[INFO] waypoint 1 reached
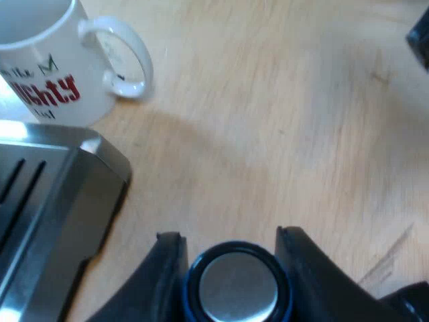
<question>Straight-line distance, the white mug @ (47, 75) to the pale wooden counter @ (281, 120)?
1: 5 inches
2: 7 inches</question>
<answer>2</answer>
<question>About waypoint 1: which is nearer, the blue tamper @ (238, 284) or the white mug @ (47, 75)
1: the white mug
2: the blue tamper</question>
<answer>2</answer>
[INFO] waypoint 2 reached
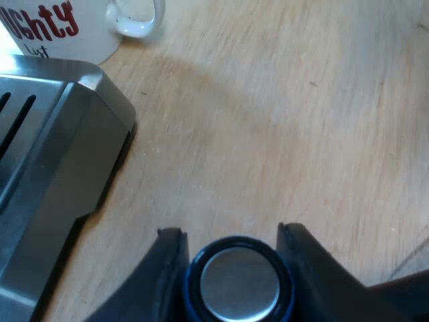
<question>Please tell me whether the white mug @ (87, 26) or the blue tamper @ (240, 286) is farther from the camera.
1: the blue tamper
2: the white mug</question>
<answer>2</answer>
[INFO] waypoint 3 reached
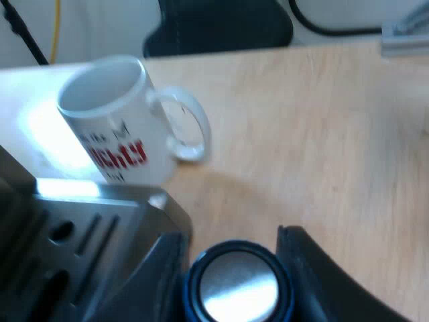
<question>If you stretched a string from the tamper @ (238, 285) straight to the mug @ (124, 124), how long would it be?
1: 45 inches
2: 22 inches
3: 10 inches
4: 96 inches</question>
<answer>3</answer>
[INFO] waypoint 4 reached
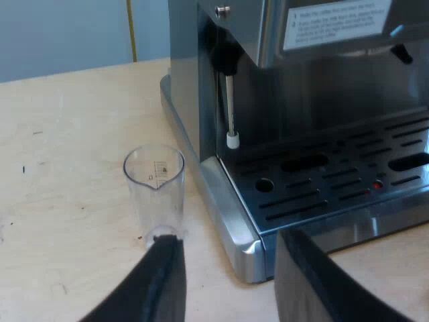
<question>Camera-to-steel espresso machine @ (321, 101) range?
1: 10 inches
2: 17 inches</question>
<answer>2</answer>
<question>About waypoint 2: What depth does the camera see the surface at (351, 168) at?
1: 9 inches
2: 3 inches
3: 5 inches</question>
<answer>1</answer>
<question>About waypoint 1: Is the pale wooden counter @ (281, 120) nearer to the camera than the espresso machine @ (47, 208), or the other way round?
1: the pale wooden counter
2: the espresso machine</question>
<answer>2</answer>
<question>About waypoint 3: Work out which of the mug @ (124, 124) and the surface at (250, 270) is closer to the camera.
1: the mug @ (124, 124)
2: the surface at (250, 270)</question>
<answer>2</answer>
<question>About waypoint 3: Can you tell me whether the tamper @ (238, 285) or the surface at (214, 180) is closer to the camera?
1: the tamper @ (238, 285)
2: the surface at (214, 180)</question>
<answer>1</answer>
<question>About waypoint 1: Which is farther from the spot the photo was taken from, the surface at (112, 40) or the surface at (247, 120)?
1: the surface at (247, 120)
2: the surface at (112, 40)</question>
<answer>2</answer>
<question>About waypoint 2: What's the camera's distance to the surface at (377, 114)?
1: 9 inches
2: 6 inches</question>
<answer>1</answer>
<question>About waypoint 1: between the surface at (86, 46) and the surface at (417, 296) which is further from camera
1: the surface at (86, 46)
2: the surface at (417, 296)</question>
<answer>1</answer>
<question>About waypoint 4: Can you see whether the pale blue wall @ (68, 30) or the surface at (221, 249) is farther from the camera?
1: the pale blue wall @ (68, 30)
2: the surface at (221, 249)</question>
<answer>1</answer>
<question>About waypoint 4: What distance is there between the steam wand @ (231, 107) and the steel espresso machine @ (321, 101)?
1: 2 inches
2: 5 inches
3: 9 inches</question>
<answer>2</answer>
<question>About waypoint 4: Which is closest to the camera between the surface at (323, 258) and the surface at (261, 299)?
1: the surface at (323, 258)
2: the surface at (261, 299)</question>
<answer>1</answer>
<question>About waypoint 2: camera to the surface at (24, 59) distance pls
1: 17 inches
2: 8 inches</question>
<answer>2</answer>
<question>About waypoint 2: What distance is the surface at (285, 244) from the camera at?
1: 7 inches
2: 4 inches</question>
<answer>2</answer>
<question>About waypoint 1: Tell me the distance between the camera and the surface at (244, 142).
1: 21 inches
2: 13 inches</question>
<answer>2</answer>
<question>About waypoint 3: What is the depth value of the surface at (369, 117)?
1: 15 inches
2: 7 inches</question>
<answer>1</answer>
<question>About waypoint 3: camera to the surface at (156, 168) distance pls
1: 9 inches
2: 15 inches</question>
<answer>2</answer>
